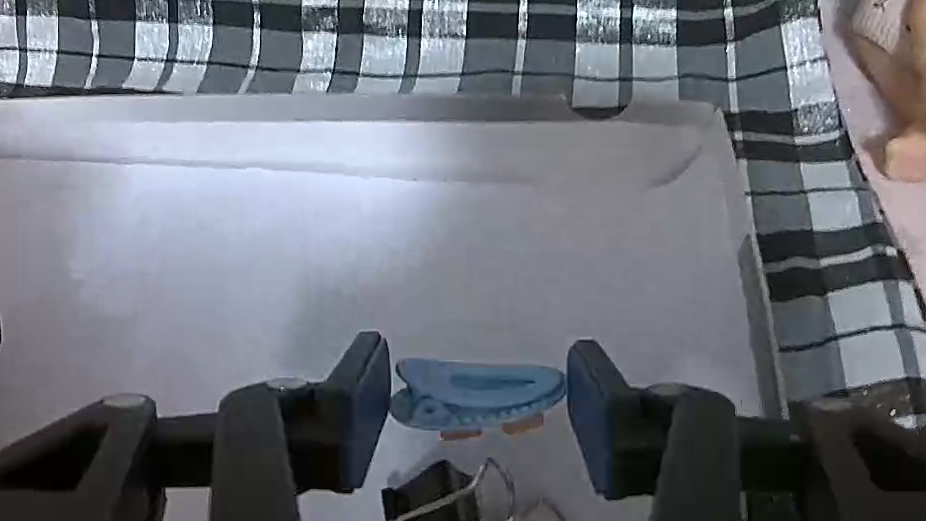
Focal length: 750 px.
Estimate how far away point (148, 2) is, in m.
0.314
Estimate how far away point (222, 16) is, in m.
0.312
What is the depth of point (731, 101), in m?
0.278
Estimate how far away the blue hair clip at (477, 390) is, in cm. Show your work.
Actual size ≈ 1.3 cm
Edge pixels: (476, 431), (479, 363)
Apparent size = √((479 − 476)² + (431 − 363)²) = 68 px
Distance from the camera = focal length × actual size ÷ apparent size = 750 × 1.3 ÷ 68 = 14.3 cm
